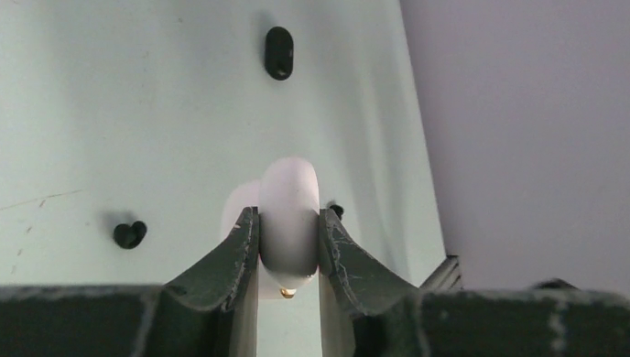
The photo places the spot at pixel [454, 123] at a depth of 864 millimeters.
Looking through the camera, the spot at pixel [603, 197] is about 743 millimeters away.
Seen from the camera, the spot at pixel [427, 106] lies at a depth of 890 millimeters.
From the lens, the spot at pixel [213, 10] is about 415 millimeters away.
